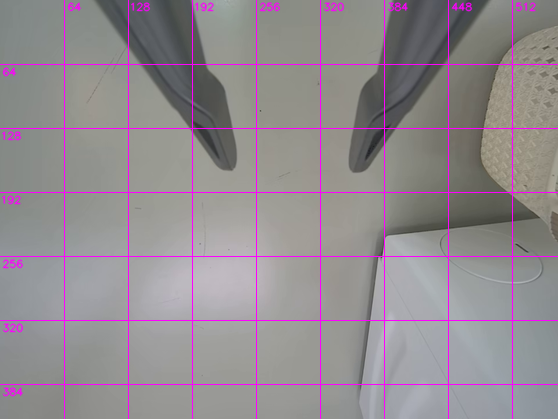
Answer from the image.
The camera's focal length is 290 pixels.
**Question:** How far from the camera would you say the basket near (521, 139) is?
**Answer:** around 0.238 metres

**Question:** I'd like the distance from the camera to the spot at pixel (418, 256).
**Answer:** around 0.302 metres

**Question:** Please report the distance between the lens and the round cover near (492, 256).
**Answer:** around 0.290 metres

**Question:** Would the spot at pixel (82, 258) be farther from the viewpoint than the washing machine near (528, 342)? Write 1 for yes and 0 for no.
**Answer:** 1

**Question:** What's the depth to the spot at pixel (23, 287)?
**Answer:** around 0.350 metres

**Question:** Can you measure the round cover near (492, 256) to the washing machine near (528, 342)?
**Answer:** around 0.114 metres

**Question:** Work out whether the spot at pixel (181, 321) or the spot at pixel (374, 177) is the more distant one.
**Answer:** the spot at pixel (181, 321)

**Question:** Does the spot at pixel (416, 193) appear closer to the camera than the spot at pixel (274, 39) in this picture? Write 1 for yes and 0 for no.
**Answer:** 0

